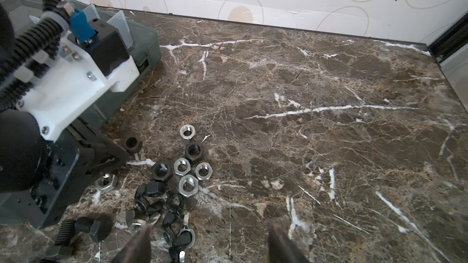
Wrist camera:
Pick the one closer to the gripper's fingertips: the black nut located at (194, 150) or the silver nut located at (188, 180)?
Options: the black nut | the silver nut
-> the silver nut
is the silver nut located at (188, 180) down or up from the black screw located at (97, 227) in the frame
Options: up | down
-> up
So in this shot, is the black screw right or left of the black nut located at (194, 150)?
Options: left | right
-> left
